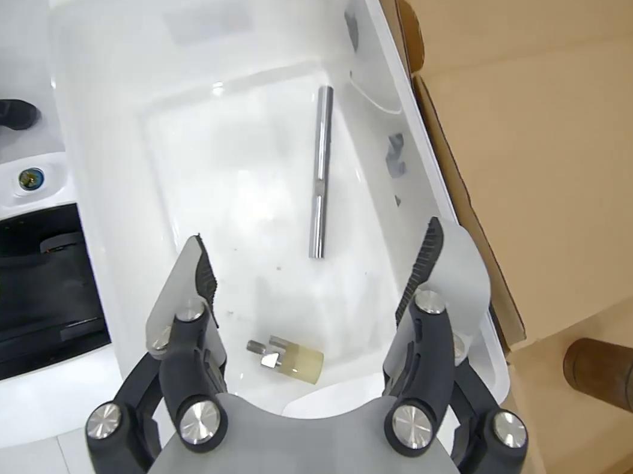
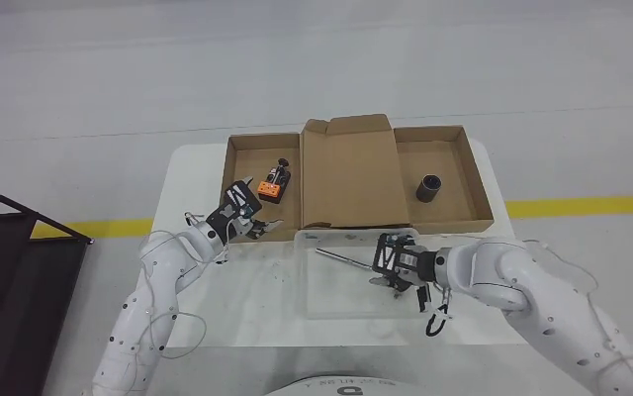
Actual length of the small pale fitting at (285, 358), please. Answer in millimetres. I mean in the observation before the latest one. 61 mm
